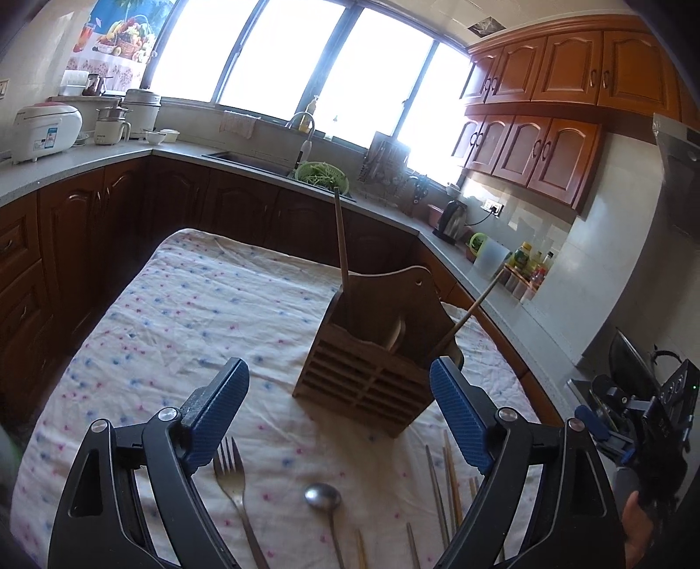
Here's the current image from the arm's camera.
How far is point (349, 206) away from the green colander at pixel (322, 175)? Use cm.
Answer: 32.5 centimetres
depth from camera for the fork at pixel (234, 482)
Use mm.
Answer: 182 millimetres
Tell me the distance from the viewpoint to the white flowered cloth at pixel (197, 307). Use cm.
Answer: 35.6 centimetres
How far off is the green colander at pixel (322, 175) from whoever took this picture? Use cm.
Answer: 140.0 centimetres
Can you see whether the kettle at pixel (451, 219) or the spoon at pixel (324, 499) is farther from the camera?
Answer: The kettle
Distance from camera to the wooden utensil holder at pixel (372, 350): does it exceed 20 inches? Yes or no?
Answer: No
